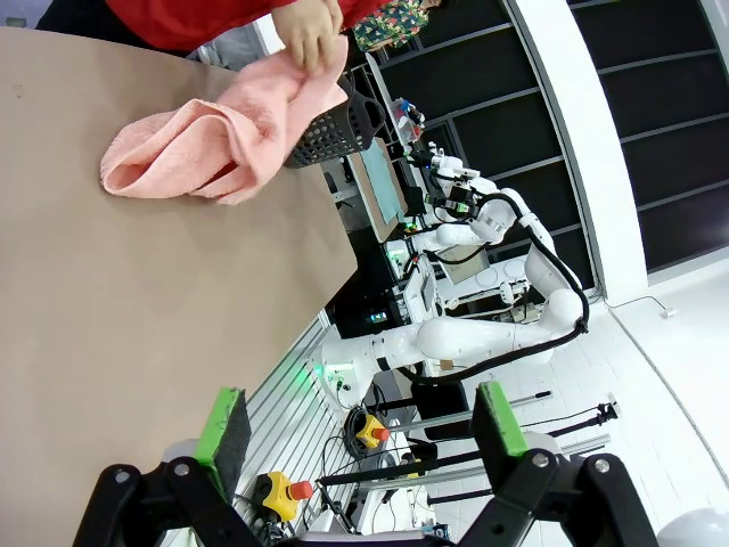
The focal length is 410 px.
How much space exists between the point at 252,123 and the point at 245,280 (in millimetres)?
268

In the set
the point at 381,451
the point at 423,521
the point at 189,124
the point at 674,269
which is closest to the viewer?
the point at 189,124

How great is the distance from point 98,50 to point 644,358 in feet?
11.527

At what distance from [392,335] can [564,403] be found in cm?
222.6

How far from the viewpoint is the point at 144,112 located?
0.526 meters

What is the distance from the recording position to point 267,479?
0.731 m

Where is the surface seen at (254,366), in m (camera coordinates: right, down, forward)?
(-0.174, 0.138, 0.636)

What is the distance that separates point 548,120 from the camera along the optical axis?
12.312 ft

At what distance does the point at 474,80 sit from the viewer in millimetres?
3884

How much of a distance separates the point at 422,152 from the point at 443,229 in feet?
1.527

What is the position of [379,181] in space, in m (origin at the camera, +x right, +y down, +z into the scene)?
(0.091, -0.560, 2.319)

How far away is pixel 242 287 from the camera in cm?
66.6

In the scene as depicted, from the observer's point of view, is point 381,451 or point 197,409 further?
point 381,451

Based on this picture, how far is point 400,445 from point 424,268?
152.4 centimetres

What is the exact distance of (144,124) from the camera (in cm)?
48.9

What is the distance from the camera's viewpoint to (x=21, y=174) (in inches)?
12.42

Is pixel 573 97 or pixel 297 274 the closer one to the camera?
pixel 297 274

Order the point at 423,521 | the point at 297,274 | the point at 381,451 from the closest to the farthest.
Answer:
the point at 297,274, the point at 381,451, the point at 423,521

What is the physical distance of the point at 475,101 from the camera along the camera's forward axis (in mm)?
3964

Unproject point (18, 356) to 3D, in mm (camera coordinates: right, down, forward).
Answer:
(-318, 70, 281)

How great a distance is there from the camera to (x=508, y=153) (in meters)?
4.021

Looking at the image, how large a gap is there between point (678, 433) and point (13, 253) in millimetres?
2906
